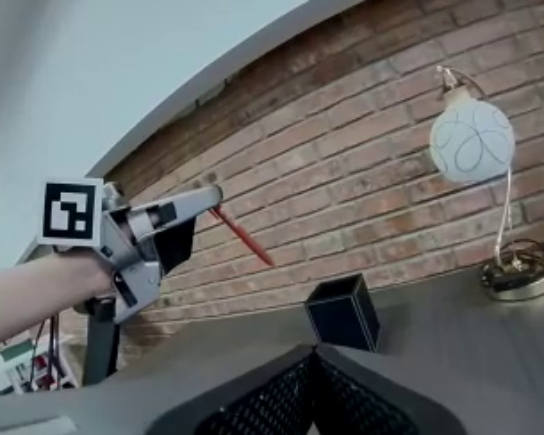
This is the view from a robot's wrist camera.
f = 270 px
**How far off is the pen holder from whoever took this picture?**
around 394 mm

**How do the point at (74, 138) and the point at (436, 40) compare, which is closer to the camera?**
the point at (436, 40)

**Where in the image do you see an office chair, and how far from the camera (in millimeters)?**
I don't see any office chair in this image.

